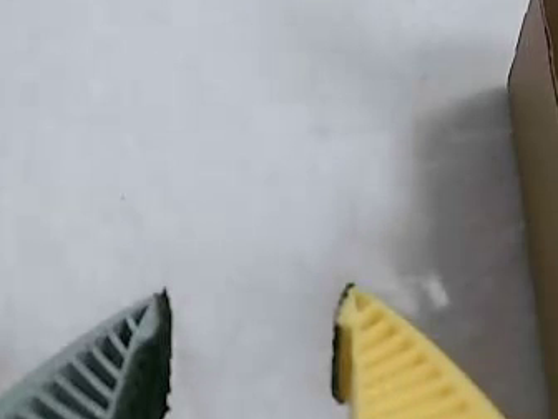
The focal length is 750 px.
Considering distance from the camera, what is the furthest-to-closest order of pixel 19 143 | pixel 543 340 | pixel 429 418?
pixel 19 143 > pixel 543 340 > pixel 429 418

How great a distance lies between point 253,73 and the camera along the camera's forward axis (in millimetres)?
280

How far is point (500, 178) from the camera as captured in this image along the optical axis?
0.248 meters

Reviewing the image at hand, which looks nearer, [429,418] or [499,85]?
[429,418]

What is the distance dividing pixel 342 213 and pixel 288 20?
9.6 cm

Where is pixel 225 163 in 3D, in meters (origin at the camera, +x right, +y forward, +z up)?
(-0.018, 0.254, 0.016)

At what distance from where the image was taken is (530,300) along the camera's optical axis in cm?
22.3

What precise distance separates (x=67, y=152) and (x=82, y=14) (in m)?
0.076

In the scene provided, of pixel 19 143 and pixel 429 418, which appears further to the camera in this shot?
pixel 19 143

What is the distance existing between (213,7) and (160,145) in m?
0.076

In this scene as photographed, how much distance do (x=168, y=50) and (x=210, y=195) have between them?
7.4 cm

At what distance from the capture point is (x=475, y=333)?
217mm

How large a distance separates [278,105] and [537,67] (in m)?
0.088

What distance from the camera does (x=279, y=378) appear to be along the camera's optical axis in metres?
0.210

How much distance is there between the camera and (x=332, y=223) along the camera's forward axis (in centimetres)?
23.9

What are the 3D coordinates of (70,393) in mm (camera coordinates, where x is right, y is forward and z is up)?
(-27, 99, -24)

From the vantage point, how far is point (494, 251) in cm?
23.2

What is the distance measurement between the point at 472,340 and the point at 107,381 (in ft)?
0.451

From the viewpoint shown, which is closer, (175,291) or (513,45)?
(175,291)

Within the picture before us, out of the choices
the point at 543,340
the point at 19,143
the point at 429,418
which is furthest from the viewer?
the point at 19,143

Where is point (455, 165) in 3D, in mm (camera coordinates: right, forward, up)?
(58, 252, 15)

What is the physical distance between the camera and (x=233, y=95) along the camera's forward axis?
10.76 inches

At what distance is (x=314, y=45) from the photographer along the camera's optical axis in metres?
0.288
